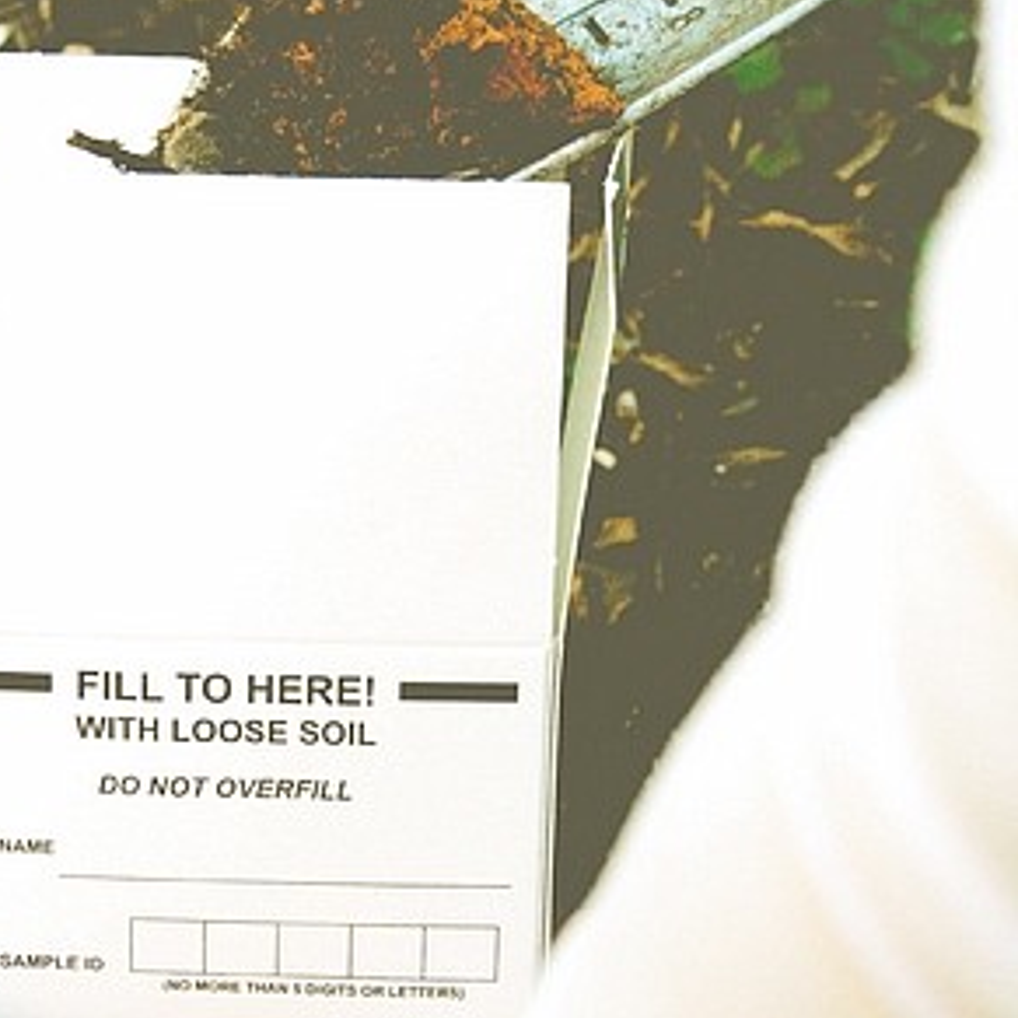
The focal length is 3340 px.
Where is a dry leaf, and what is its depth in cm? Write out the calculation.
Position in the image: (820, 232)
Endpoints: (743, 218), (879, 250)
Size in the image = √((879 − 743)² + (250 − 218)²) = 140 px
Physical size ≈ 2.5 cm
Depth = focal length × physical size ÷ size in the image = 3340 × 2.5 ÷ 140 = 59.6 cm
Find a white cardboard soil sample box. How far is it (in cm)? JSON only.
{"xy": [225, 613], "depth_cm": 47.5}
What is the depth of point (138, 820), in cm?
48.4
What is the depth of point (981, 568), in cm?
28.6
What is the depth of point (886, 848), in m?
0.290
